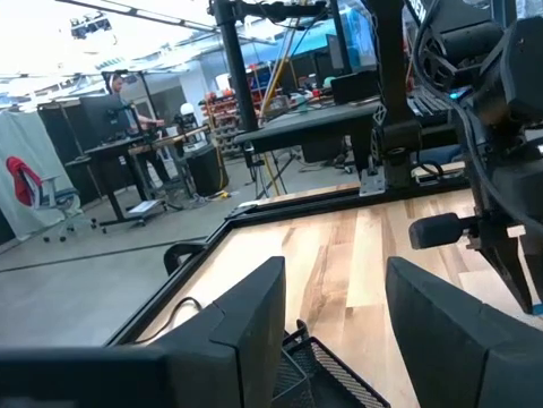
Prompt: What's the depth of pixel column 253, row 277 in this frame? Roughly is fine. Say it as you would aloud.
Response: Nine centimetres.

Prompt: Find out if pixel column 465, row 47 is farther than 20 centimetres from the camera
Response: Yes.

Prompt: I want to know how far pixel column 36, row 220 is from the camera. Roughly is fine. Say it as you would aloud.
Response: Four hundred nineteen centimetres.

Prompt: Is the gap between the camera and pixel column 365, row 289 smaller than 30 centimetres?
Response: No.

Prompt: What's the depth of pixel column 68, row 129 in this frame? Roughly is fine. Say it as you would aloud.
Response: Four hundred centimetres.

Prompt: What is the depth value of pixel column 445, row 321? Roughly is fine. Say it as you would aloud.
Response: Seven centimetres.

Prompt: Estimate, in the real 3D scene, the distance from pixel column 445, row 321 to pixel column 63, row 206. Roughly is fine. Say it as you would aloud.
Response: Four hundred sixty-nine centimetres.

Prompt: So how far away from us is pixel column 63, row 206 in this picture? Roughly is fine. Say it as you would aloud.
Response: Four hundred sixteen centimetres.

